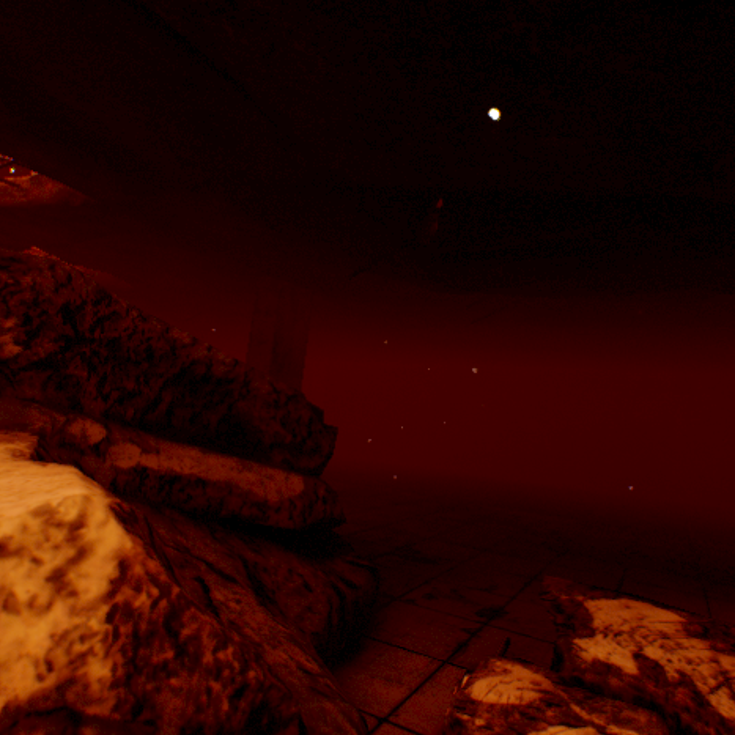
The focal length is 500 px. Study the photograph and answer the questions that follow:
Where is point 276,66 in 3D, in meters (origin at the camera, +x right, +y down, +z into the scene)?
(-0.33, -1.11, 1.81)

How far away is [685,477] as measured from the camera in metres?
9.99

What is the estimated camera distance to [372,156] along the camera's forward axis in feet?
7.78

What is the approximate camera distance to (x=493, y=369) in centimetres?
1242

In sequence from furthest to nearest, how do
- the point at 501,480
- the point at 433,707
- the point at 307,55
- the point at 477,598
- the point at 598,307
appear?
the point at 501,480 > the point at 598,307 > the point at 477,598 > the point at 433,707 > the point at 307,55

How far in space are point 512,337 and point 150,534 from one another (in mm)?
8067

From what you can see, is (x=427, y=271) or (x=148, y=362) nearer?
(x=148, y=362)

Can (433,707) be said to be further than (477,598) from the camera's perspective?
No

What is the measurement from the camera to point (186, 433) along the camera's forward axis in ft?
7.03

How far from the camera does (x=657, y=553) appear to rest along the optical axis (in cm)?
489

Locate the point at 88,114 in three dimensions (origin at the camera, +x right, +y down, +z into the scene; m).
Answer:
(-1.56, -1.44, 2.88)

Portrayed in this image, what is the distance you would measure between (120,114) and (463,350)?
27.8ft

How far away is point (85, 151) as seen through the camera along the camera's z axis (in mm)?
3318

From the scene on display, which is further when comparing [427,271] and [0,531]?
[427,271]

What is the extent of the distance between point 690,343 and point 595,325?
2.07 m

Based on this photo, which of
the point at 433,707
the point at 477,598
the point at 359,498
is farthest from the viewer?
the point at 359,498

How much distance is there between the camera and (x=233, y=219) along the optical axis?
4160 mm

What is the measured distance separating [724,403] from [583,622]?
10.7 meters

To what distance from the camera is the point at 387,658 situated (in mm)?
2306

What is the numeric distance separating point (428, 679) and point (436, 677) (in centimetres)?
4

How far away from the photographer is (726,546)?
5.50 metres

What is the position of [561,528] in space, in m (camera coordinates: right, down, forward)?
(2.27, 1.84, 5.84)

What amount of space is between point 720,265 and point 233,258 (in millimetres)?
4378
